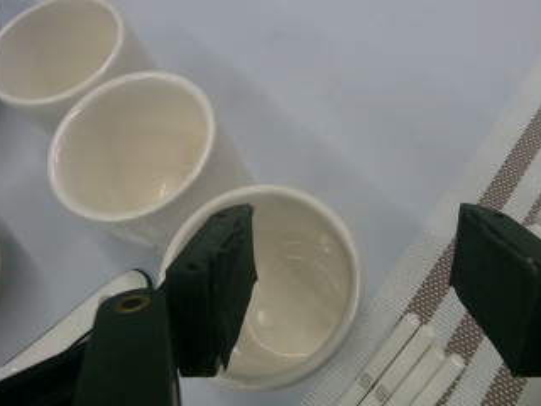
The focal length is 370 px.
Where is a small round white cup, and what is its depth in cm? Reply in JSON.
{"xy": [142, 158], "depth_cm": 17.1}
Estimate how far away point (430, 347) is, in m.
0.156
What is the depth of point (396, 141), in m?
0.202
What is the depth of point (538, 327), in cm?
6.9
